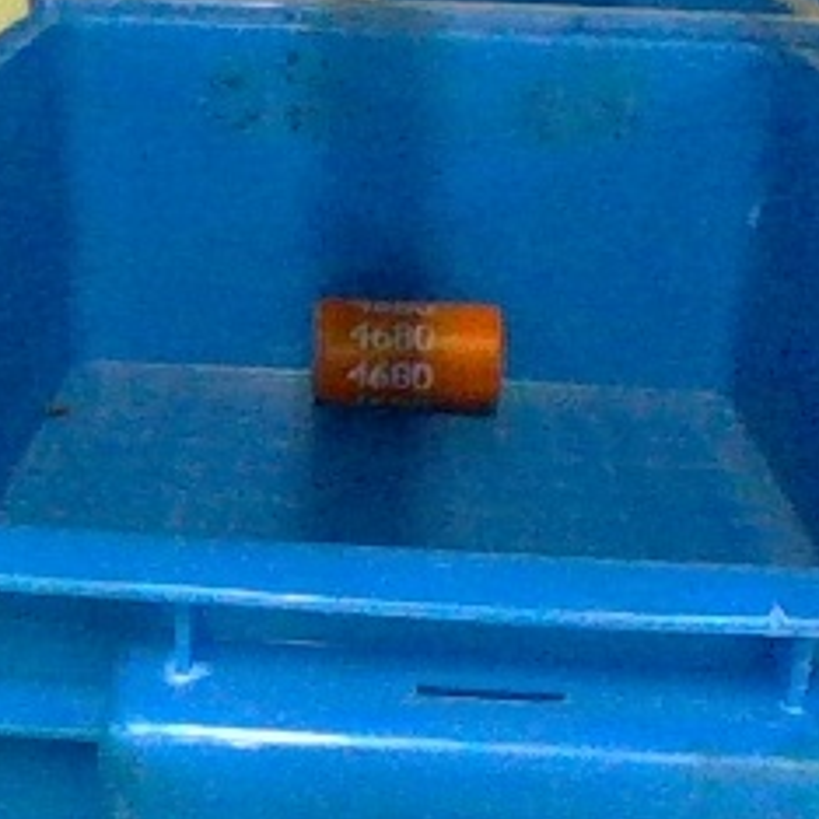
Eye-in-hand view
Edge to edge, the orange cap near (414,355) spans 4.3 cm.
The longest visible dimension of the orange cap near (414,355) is 7.5 cm.
